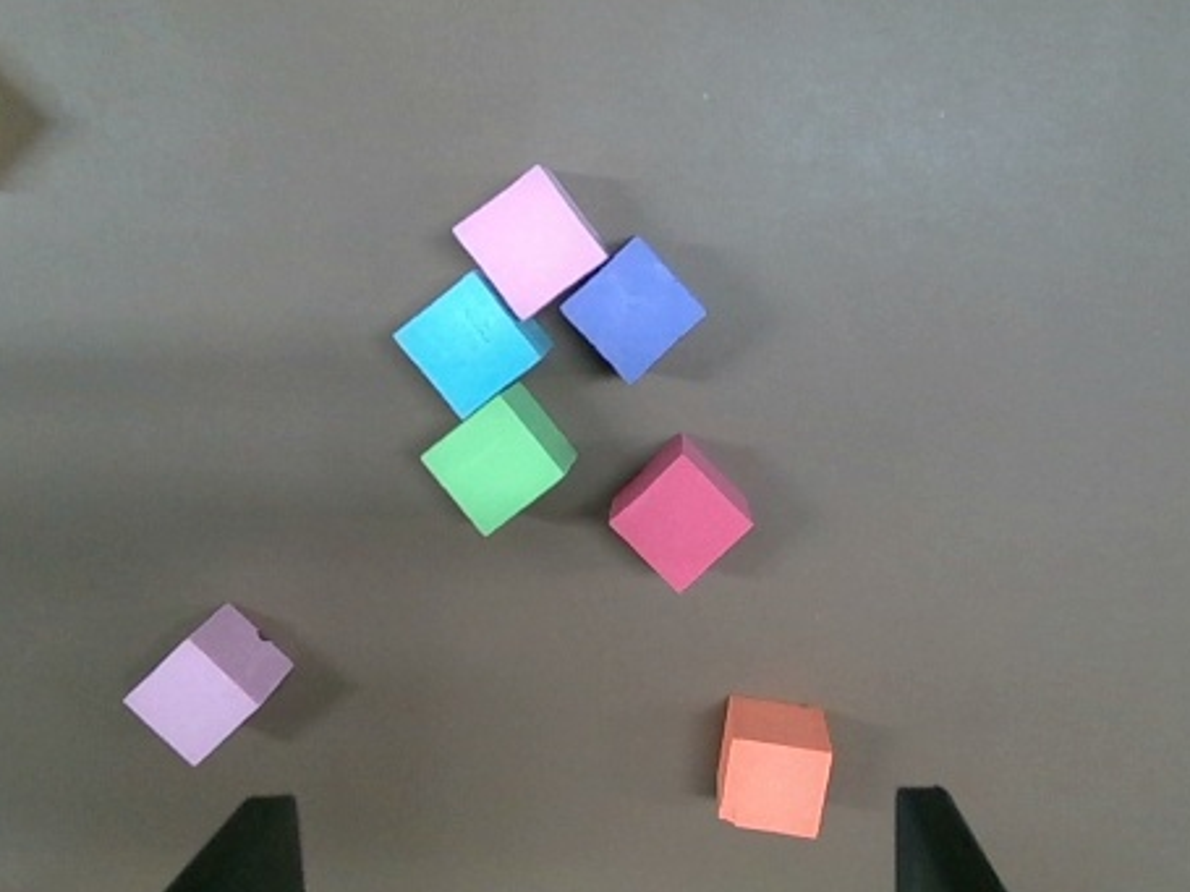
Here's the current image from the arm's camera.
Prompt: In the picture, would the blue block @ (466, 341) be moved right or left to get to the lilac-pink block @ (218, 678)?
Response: left

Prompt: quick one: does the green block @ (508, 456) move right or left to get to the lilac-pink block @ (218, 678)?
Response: left

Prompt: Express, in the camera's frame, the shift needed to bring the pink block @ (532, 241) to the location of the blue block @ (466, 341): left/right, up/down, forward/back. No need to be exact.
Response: left by 4 centimetres, down by 5 centimetres, forward by 1 centimetre

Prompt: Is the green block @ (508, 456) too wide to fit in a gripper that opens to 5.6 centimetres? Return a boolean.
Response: true

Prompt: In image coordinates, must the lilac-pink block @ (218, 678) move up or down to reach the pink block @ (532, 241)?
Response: up

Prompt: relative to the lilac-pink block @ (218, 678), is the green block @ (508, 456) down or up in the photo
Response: up

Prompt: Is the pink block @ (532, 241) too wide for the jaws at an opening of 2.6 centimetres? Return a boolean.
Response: true

